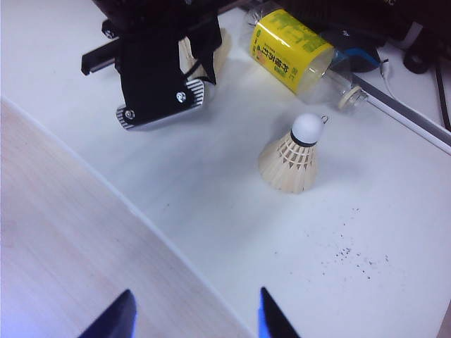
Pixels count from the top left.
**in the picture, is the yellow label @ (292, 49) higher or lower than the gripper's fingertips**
Higher.

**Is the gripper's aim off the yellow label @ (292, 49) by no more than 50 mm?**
No.

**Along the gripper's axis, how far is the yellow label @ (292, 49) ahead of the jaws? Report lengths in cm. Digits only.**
31.9

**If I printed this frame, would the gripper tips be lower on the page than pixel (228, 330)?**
No.

